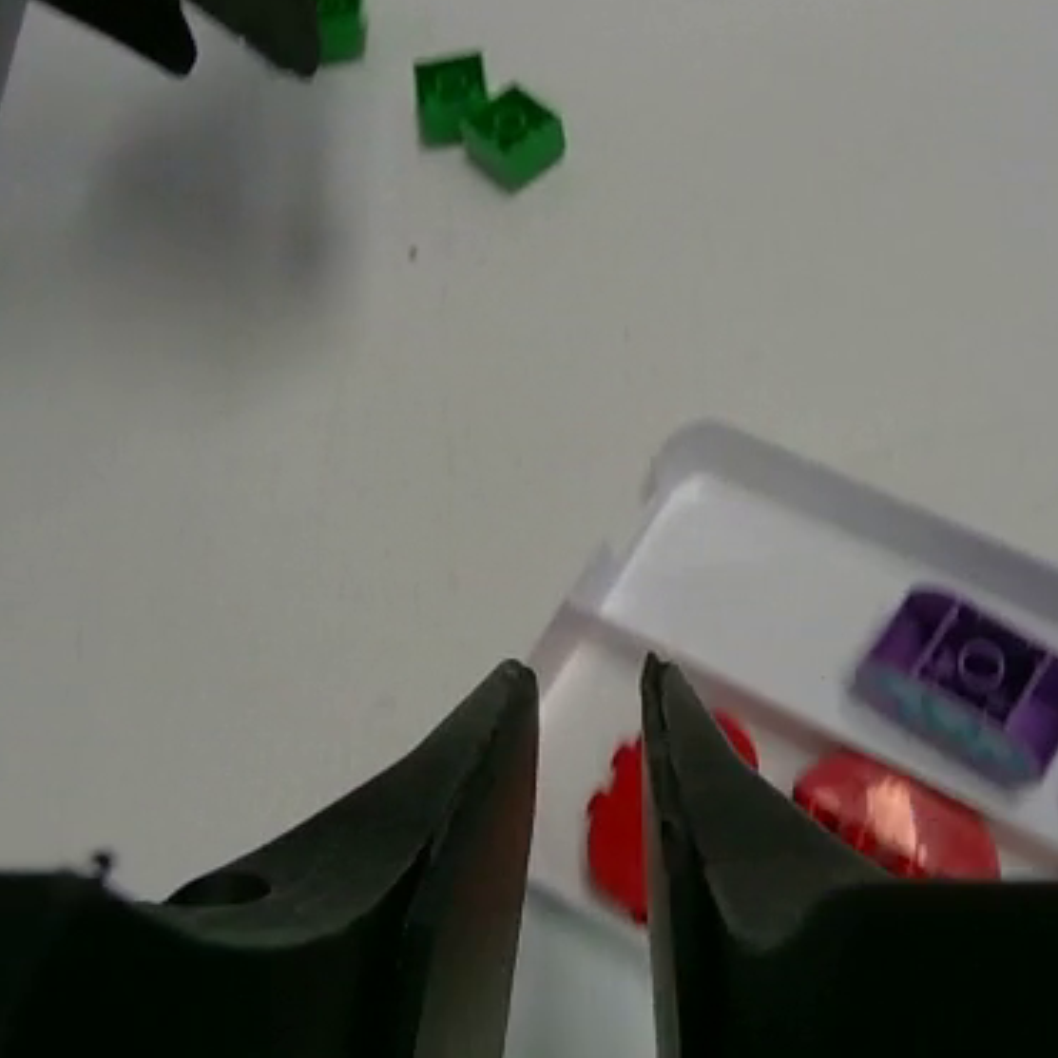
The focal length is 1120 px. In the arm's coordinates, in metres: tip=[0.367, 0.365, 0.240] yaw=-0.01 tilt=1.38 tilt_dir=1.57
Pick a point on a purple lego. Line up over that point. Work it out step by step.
Purple lego: pixel (951, 668)
Spot straight below the gripper: (644, 950)
Gap right in the picture: about 0.092 m
Gap up in the picture: about 0.077 m
Picture right, in the arm's axes = (cos(yaw), sin(yaw)) = (cos(-0.01), sin(-0.01)) = (1.000, -0.010)
Picture up, in the arm's axes = (-sin(yaw), cos(yaw)) = (0.010, 1.000)
Move = gap right * picture right + gap up * picture up = 0.092 * (1.000, -0.010) + 0.077 * (0.010, 1.000) = (0.093, 0.076) m
Goal = tip + move = (0.367, 0.365) + (0.093, 0.076) = (0.460, 0.441) m
Distance to move = sqrt(0.093^2 + 0.076^2) = 0.120 m
Lined up before the move (within 0.02 m)? 0.120 >= 0.02, so no
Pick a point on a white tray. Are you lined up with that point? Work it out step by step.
White tray: pixel (765, 568)
Spot straight below the gripper: (644, 950)
Gap right in the picture: about 0.041 m
Gap up in the picture: about 0.129 m
Picture right, in the arm's axes = (cos(yaw), sin(yaw)) = (cos(-0.01), sin(-0.01)) = (1.000, -0.010)
Picture up, in the arm's axes = (-sin(yaw), cos(yaw)) = (0.010, 1.000)
Move = gap right * picture right + gap up * picture up = 0.041 * (1.000, -0.010) + 0.129 * (0.010, 1.000) = (0.042, 0.129) m
Goal = tip + move = (0.367, 0.365) + (0.042, 0.129) = (0.409, 0.494) m
Distance to move = sqrt(0.042^2 + 0.129^2) = 0.136 m
Lined up (within 0.02 m)? 0.136 >= 0.02, so no
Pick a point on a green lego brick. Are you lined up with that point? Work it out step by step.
Green lego brick: pixel (511, 132)
Spot straight below the gripper: (644, 950)
Gap right in the picture: about -0.058 m
Gap up in the picture: about 0.327 m
Picture right, in the arm's axes = (cos(yaw), sin(yaw)) = (cos(-0.01), sin(-0.01)) = (1.000, -0.010)
Picture up, in the arm's axes = (-sin(yaw), cos(yaw)) = (0.010, 1.000)
Move = gap right * picture right + gap up * picture up = -0.058 * (1.000, -0.010) + 0.327 * (0.010, 1.000) = (-0.055, 0.328) m
Goal = tip + move = (0.367, 0.365) + (-0.055, 0.328) = (0.312, 0.693) m
Distance to move = sqrt((-0.055)^2 + 0.328^2) = 0.333 m
Lined up (within 0.02 m)? 0.333 >= 0.02, so no
